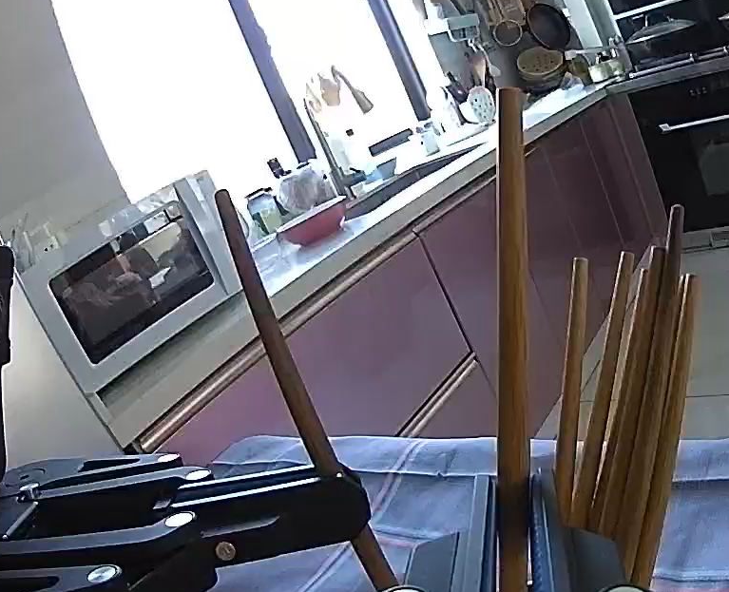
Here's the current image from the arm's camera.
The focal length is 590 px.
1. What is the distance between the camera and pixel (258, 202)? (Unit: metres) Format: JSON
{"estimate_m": 1.66}
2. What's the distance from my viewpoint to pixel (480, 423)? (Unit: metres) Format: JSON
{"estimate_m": 1.31}
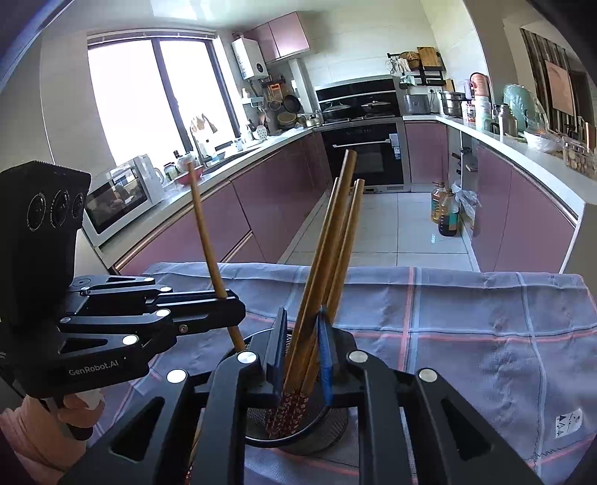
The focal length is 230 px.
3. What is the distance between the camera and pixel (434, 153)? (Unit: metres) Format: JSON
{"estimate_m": 1.74}
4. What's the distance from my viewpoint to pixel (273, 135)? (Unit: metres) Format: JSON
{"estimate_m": 2.23}
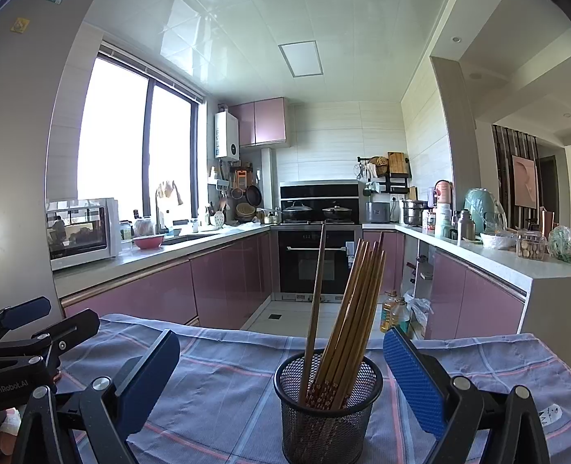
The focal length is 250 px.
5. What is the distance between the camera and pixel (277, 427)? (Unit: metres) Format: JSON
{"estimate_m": 0.21}
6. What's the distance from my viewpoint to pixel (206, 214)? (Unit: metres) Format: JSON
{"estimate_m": 2.41}
